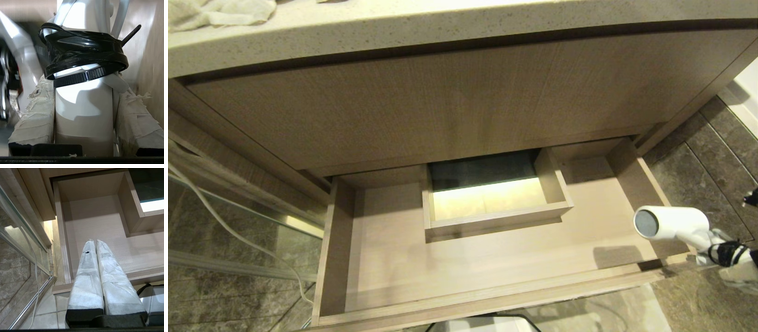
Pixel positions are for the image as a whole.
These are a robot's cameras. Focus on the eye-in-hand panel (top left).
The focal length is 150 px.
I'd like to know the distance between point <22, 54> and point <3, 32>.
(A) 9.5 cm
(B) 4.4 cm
(A) 9.5 cm
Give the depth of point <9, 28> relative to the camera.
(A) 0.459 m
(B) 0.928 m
(A) 0.459 m
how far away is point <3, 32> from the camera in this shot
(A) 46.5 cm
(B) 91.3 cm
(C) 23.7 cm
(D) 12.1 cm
(A) 46.5 cm
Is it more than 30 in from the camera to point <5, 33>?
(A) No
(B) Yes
(A) No
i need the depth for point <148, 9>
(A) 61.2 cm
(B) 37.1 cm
(A) 61.2 cm
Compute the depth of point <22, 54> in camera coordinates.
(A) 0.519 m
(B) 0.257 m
(A) 0.519 m
